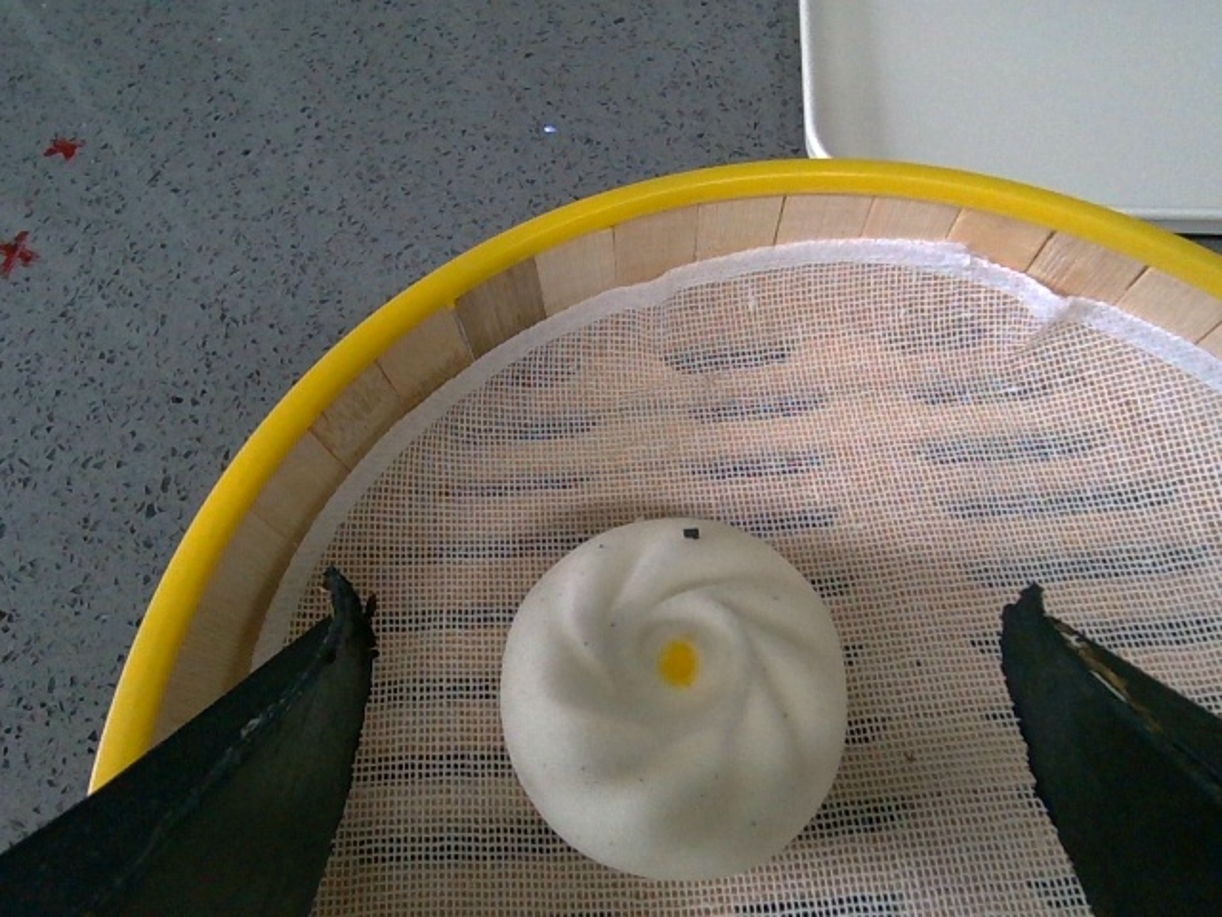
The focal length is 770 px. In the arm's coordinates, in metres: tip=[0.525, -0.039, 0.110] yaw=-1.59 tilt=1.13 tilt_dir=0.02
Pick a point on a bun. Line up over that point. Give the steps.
Bun: at (673, 698)
Going straight down, the gripper lands at: (675, 652)
Offset right in the picture: about -0.001 m
Offset up in the picture: about -0.006 m
Picture right, in the arm's axes = (cos(yaw), sin(yaw)) = (cos(-1.59), sin(-1.59)) = (-0.019, -1.000)
Picture up, in the arm's axes = (-sin(yaw), cos(yaw)) = (1.000, -0.019)
Move = offset right * picture right + offset up * picture up = -0.001 * (-0.019, -1.000) + (-0.006) * (1.000, -0.019) = (-0.006, 0.001) m
Target = tip + move = (0.525, -0.039) + (-0.006, 0.001) = (0.519, -0.038) m
Distance to move = sqrt((-0.006)^2 + 0.001^2) = 0.006 m
Already lined up (within 0.02 m)? 0.006 < 0.02, so yes
